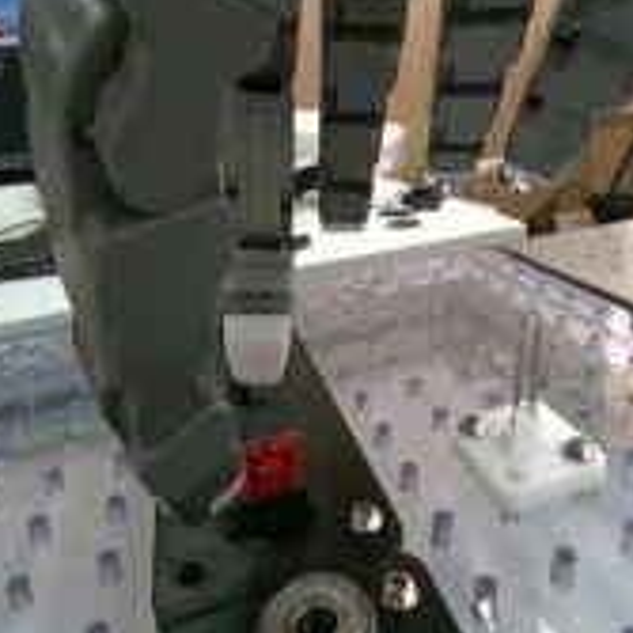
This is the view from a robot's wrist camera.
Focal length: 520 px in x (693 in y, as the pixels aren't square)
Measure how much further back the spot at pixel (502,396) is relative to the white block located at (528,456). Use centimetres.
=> 5.0 cm
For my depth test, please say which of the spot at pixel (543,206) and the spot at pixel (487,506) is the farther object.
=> the spot at pixel (543,206)
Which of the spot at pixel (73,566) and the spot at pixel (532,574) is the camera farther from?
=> the spot at pixel (73,566)
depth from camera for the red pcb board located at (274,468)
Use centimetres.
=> 14.5 cm
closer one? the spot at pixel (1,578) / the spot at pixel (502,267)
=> the spot at pixel (1,578)
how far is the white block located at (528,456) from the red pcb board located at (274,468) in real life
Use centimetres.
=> 8.3 cm
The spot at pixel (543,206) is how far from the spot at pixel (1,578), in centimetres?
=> 330.1 cm
